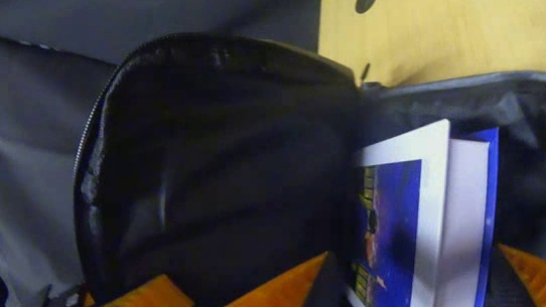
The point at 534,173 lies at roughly 16.4 cm from the camera.
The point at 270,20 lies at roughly 69.1 cm from the camera.
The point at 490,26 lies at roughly 23.0 cm from the camera.
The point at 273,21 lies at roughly 69.3 cm from the camera.
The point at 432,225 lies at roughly 12.3 cm from the camera.
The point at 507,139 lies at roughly 18.4 cm from the camera.
